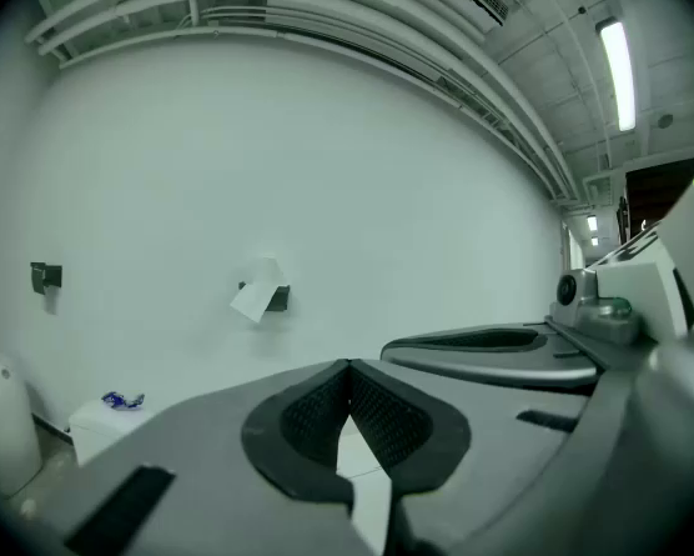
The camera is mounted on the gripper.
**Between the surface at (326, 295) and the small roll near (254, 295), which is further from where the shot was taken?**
The surface at (326, 295).

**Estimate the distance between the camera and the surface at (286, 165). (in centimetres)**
68.8 cm.

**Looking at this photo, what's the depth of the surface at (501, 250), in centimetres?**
124.2 cm.

